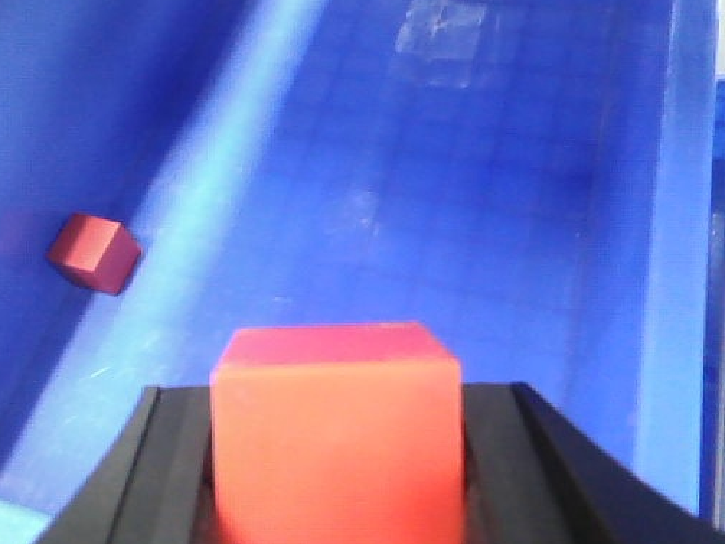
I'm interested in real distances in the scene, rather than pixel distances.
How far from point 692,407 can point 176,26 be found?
16.65 inches

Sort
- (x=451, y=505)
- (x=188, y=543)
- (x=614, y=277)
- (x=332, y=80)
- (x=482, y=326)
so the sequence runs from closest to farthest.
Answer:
1. (x=188, y=543)
2. (x=451, y=505)
3. (x=614, y=277)
4. (x=482, y=326)
5. (x=332, y=80)

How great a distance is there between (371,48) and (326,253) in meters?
0.177

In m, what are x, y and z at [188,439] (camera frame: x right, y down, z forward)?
(-0.024, 0.023, 0.098)

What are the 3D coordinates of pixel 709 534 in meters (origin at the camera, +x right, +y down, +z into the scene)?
(0.034, 0.026, 0.073)

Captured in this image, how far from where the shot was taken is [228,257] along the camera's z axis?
0.438 m

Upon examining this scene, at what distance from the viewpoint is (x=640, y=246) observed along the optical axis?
0.264 meters

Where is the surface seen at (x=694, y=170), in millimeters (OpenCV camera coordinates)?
(117, -36, 258)

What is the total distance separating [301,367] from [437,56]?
1.467 feet

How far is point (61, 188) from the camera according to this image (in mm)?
418

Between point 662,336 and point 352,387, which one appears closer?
point 352,387

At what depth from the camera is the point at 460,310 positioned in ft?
1.309

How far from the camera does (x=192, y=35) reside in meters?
0.519

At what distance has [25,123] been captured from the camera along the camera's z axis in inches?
14.91

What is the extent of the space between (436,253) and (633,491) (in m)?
0.344

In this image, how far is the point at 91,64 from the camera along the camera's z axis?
0.421 metres

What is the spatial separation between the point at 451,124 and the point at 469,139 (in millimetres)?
17

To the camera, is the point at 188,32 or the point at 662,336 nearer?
the point at 662,336

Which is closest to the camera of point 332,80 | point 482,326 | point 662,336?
point 662,336

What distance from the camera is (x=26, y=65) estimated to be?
36.9 cm

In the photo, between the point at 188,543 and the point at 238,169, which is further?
the point at 238,169

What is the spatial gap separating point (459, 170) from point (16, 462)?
307mm

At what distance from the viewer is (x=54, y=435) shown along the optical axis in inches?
15.43
